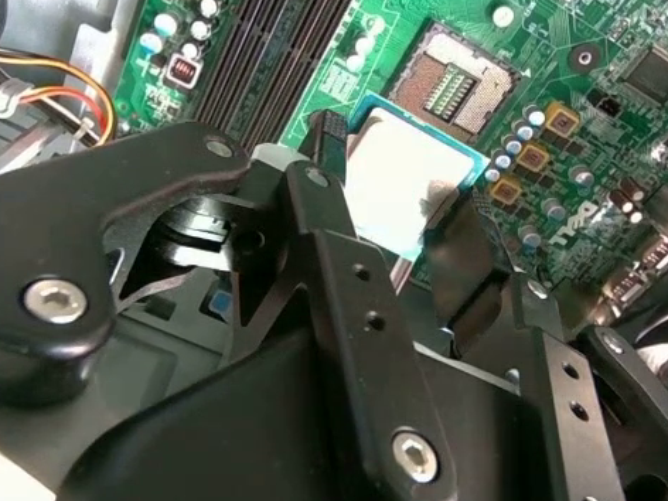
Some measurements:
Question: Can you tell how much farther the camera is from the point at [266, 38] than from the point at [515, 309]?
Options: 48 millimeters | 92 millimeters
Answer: 92 millimeters

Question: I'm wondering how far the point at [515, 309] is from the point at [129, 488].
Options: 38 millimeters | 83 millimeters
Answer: 83 millimeters

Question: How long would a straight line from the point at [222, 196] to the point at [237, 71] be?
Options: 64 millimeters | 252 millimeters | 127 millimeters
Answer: 127 millimeters

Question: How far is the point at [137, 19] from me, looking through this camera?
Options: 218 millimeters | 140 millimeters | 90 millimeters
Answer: 218 millimeters

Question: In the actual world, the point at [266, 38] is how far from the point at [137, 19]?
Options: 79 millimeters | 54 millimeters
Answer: 54 millimeters

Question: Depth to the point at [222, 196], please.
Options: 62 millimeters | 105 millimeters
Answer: 105 millimeters

